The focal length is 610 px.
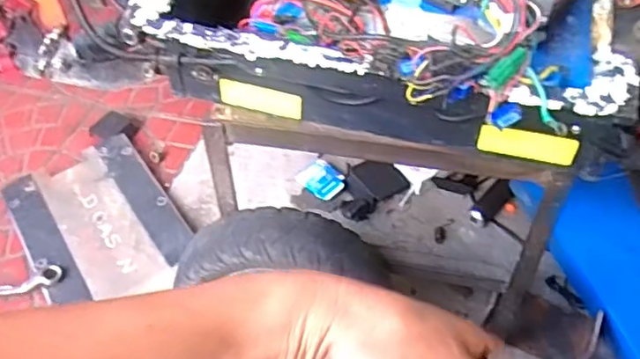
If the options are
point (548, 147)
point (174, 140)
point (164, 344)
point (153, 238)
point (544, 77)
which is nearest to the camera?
point (164, 344)

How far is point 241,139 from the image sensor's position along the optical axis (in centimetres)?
60.4

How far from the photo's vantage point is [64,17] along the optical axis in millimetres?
603

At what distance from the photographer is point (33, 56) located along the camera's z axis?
2.115 feet

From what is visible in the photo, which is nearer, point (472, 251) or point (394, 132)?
point (394, 132)

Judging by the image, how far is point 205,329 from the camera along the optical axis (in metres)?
0.247

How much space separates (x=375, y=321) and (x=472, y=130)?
309 millimetres

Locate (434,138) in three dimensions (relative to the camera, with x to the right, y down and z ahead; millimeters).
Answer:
(105, -38, 557)

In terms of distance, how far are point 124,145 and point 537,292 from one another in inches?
28.25

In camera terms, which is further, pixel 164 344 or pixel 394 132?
pixel 394 132

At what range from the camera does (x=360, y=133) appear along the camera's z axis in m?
0.577

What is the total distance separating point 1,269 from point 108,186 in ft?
0.667

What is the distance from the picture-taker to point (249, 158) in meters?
1.070

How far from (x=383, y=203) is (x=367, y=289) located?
716 mm

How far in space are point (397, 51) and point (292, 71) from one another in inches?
3.93

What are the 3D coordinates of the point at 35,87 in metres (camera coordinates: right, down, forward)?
(-0.571, -0.185, 1.217)

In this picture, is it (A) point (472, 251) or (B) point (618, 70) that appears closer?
(B) point (618, 70)

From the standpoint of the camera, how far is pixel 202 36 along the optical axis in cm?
52.5

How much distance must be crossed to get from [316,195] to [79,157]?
432 mm

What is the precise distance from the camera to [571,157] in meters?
0.517

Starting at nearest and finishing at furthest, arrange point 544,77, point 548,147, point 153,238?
point 544,77
point 548,147
point 153,238

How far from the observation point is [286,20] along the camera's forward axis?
559 mm

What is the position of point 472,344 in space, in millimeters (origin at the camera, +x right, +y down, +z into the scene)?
(70, 76, 277)
